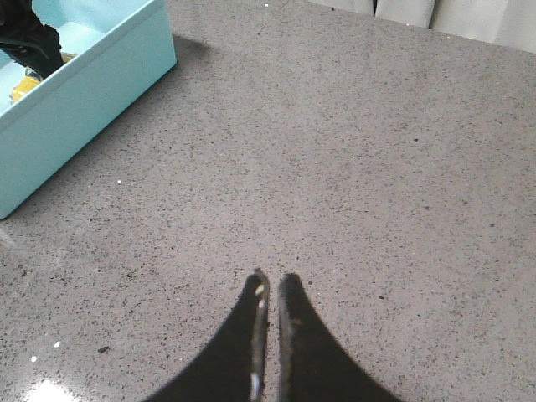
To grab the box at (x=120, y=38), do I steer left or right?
Relative to the end effector, the box at (x=120, y=38) falls on the left.
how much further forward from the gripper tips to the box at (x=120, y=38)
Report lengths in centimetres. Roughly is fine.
Only counting the approach direction, the box at (x=120, y=38) is forward of the fingertip plane by 39 centimeters.
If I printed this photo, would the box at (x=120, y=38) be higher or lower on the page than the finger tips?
In the photo, the box at (x=120, y=38) appears higher than the finger tips.
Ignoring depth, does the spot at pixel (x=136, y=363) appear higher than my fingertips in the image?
No.
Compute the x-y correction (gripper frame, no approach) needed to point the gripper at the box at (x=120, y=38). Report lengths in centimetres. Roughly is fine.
To line the gripper up with the box at (x=120, y=38) in its own frame, it should move 16 centimeters left and 7 centimeters up.
